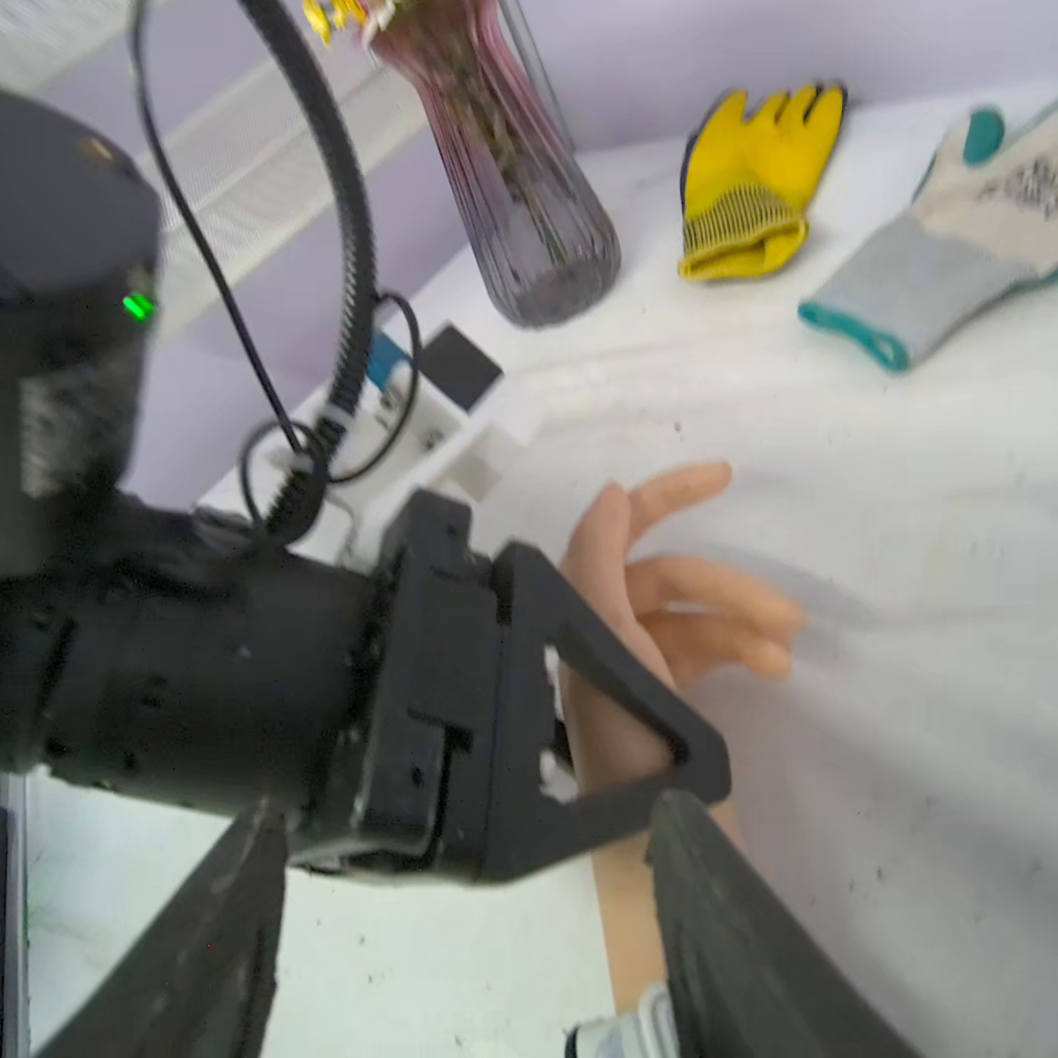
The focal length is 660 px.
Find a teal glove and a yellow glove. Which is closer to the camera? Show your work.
Teal glove: at (1030, 205), depth ≈ 30.8 cm
Yellow glove: at (756, 164), depth ≈ 44.8 cm
Comparison: 30.8 < 44.8
Closer: teal glove
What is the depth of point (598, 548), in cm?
21.3
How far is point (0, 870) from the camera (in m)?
0.38
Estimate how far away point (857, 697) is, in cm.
22.0
